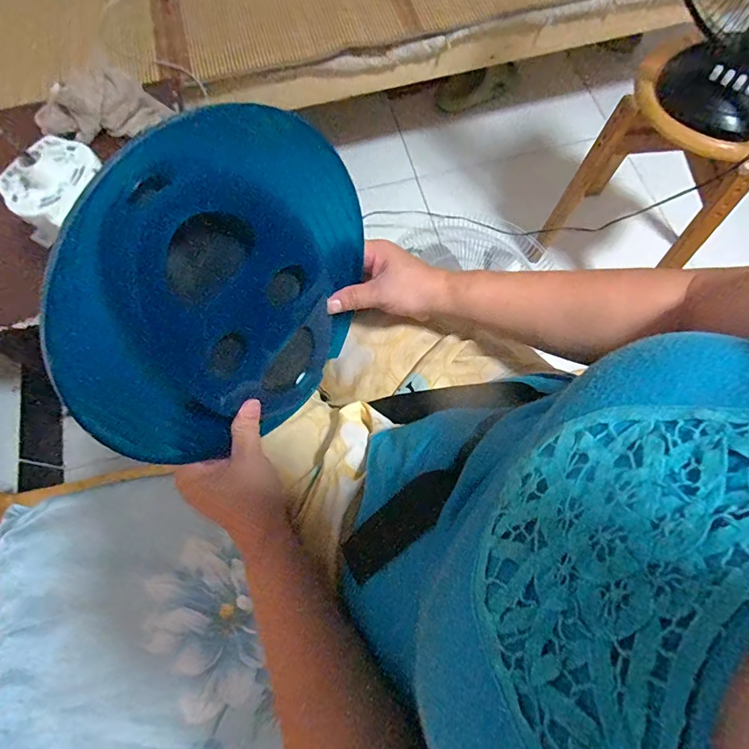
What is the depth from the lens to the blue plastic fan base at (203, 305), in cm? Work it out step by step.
Edges: (209, 104), (209, 460)
Physical size across the view: about 27.2 cm
Size in pixels = 460 - 104 = 356 px
Focal length: about 430 px
Depth = focal length * physical size / size in pixels = 430 * 27.2 / 356 = 32.9 cm
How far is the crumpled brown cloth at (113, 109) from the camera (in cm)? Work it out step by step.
Edges: (36, 125), (166, 105)
Physical size across the view: about 19.2 cm
Size in pixels = sqrt((166 - 36)^2 + (125 - 105)^2) = 132 px
Depth = focal length * physical size / size in pixels = 430 * 19.2 / 132 = 62.5 cm
